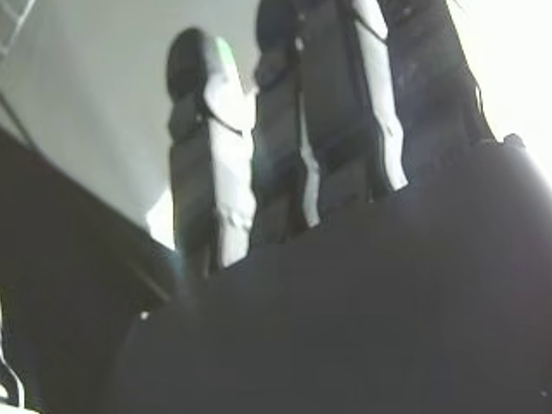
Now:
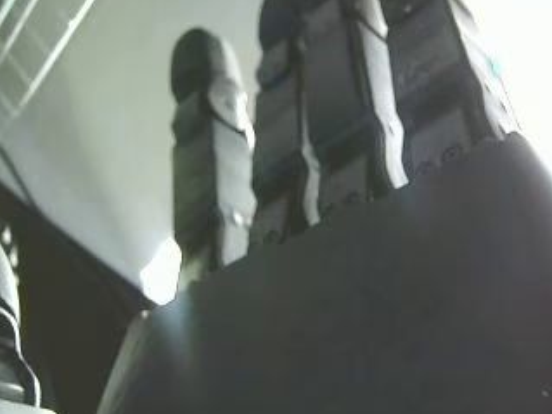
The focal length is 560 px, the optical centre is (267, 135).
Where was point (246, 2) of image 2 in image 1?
out of view
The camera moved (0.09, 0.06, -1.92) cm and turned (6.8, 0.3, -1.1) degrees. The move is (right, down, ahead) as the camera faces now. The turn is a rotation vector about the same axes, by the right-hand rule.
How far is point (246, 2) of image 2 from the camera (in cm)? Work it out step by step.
In image 1: out of view, so can't triangulate
Estimated depth: about 47.0 cm
